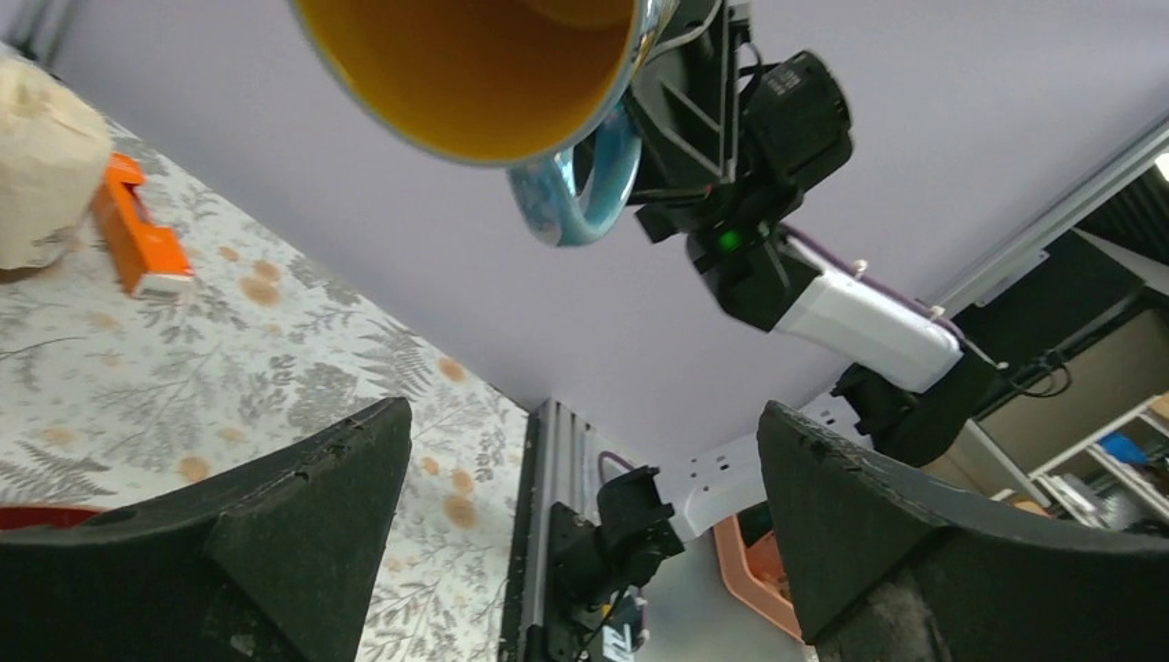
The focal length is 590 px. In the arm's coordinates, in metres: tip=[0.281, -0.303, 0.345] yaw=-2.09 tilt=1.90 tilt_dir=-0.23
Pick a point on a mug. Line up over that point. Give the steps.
Mug: pixel (488, 76)
Spot straight below the gripper: below the picture
Gap right in the picture ~ -0.069 m
Gap up in the picture ~ 0.058 m
Picture right, in the arm's axes = (cos(yaw), sin(yaw)) = (cos(-2.09), sin(-2.09)) = (-0.496, -0.868)
Picture up, in the arm's axes = (-sin(yaw), cos(yaw)) = (0.868, -0.496)
Move = gap right * picture right + gap up * picture up = -0.069 * (-0.496, -0.868) + 0.058 * (0.868, -0.496) = (0.085, 0.031) m
Goal = tip + move = (0.281, -0.303) + (0.085, 0.031) = (0.366, -0.272) m
Distance to move = sqrt(0.085**2 + 0.031**2) = 0.090 m
Lined up already (within 0.02 m)? 0.090 >= 0.02, so no
